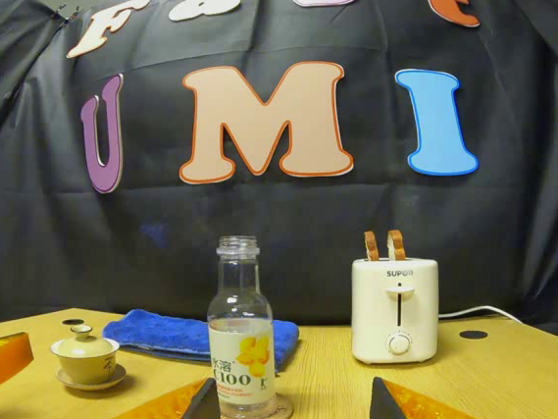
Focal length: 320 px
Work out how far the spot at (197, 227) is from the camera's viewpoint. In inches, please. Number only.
27.1
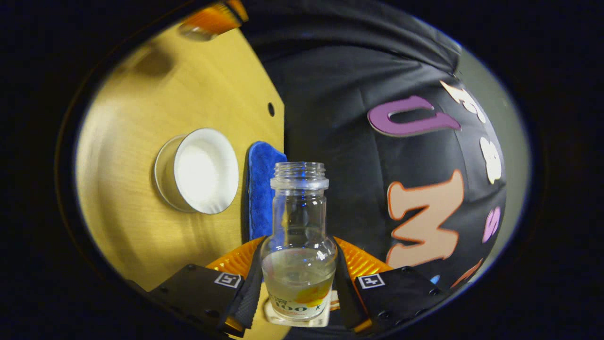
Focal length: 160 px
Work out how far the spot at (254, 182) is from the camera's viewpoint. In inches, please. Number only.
12.0
